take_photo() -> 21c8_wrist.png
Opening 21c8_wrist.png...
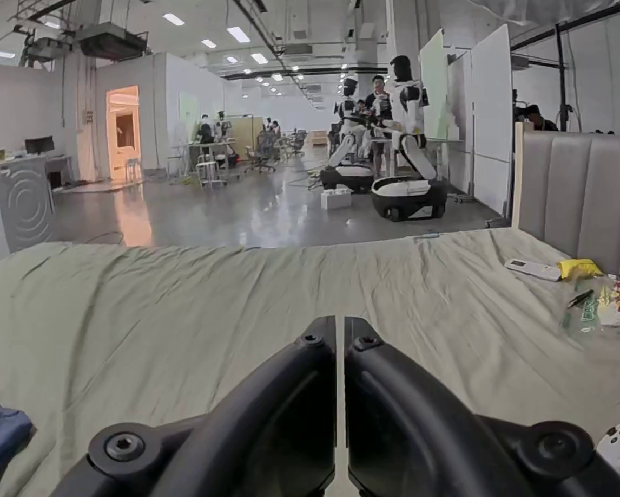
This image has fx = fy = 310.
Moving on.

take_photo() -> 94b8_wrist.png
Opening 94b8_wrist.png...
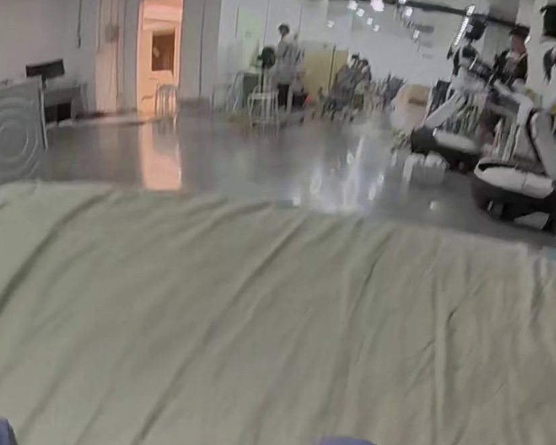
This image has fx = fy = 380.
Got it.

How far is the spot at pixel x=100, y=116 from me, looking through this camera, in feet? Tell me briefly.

Maybe 22.5ft.

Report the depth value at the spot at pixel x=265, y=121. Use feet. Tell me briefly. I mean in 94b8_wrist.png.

It's about 17.6ft away.

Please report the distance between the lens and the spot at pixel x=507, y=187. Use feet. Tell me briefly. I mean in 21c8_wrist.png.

It's roughly 7.5ft from the lens.

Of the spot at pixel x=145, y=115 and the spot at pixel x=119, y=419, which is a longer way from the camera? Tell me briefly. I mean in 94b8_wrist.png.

The spot at pixel x=145, y=115 is the more distant one.

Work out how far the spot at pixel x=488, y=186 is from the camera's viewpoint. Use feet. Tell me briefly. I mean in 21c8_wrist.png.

Somewhere near 9.0ft.

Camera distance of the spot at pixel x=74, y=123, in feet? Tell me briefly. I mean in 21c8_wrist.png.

I'd say 17.5ft.

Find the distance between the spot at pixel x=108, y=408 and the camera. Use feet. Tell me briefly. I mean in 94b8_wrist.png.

The spot at pixel x=108, y=408 sits about 1.1ft away.

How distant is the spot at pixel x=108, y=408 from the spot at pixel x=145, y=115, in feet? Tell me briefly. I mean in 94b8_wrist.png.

Looks like 23.0ft.

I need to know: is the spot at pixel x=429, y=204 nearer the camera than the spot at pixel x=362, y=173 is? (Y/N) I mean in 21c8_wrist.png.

Y

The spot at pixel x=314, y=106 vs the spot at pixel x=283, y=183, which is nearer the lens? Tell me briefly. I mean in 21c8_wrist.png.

The closer one is the spot at pixel x=283, y=183.

